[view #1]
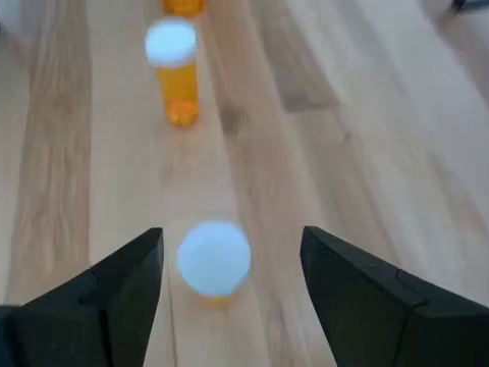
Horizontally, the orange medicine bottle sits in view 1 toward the left.
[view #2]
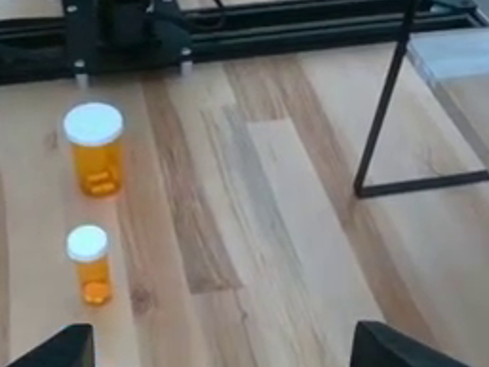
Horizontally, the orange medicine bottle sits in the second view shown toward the left.
